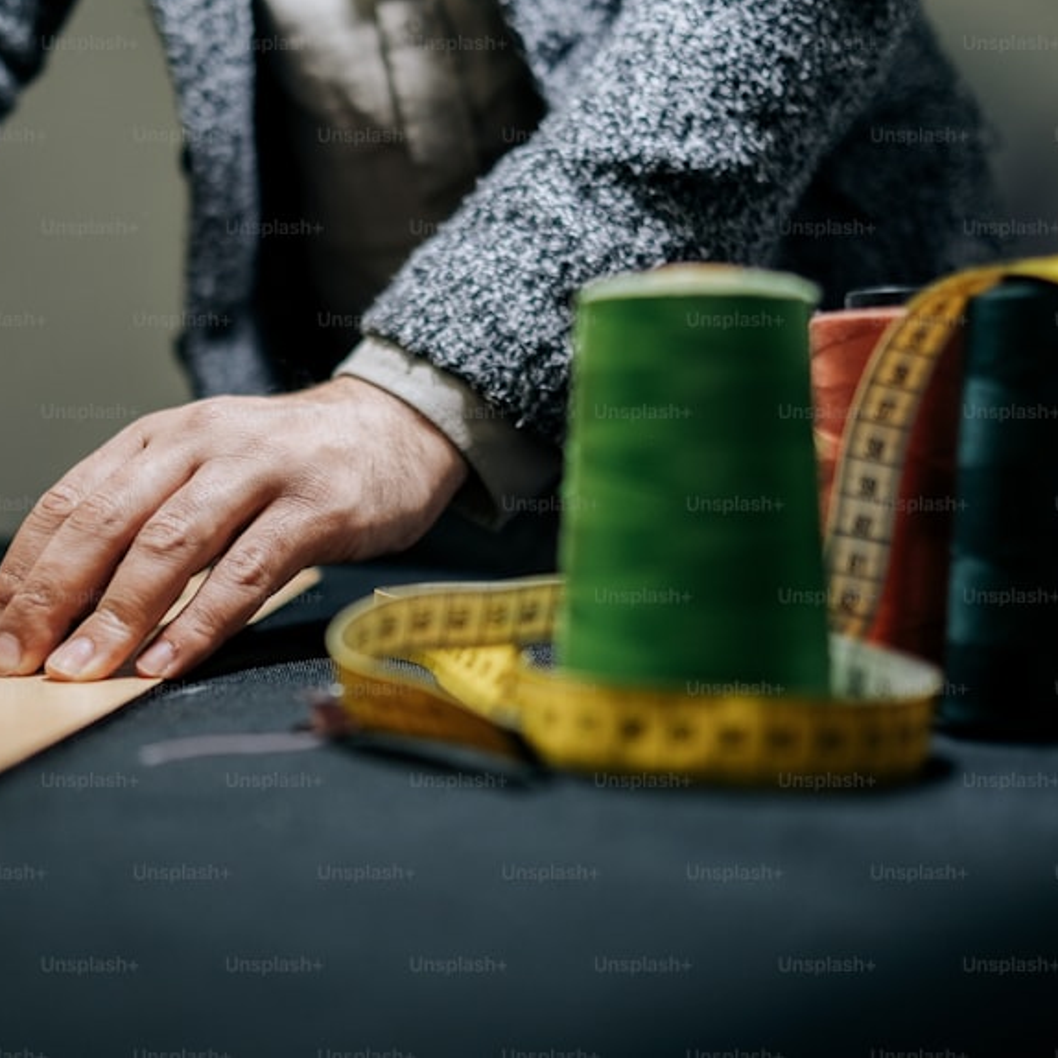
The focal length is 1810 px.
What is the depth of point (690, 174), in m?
0.697
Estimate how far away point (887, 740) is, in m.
0.467
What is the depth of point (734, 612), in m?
0.467
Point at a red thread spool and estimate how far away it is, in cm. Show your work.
Pixel: (920, 474)
Edge pixels: (861, 290), (939, 662)
Size in the image = √((939 − 861)² + (662 − 290)²) = 380 px
Actual size ≈ 11.3 cm
Depth = focal length × actual size / size in the image = 1810 × 11.3 / 380 = 53.8 cm
